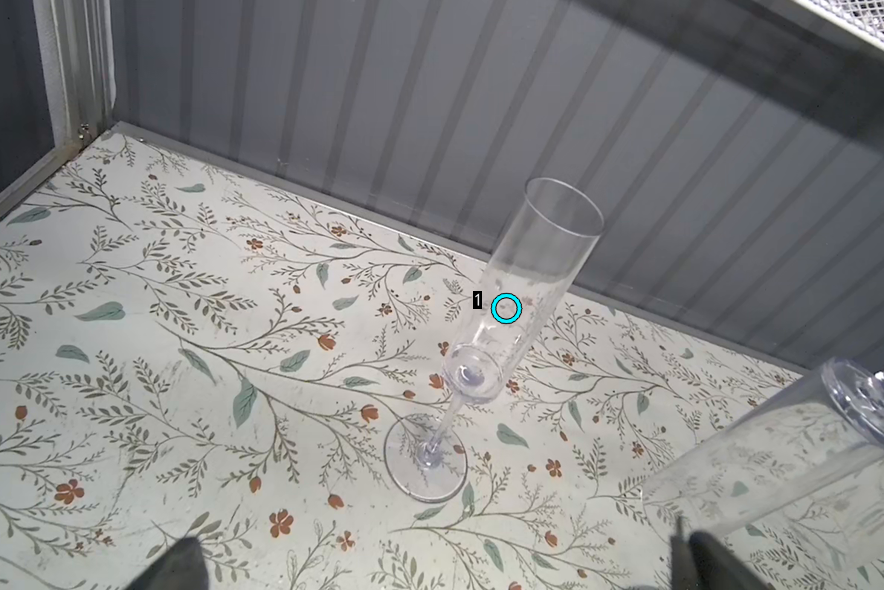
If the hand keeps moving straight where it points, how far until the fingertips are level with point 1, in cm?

About 18.3 cm.

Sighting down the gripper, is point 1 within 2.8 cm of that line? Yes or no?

no

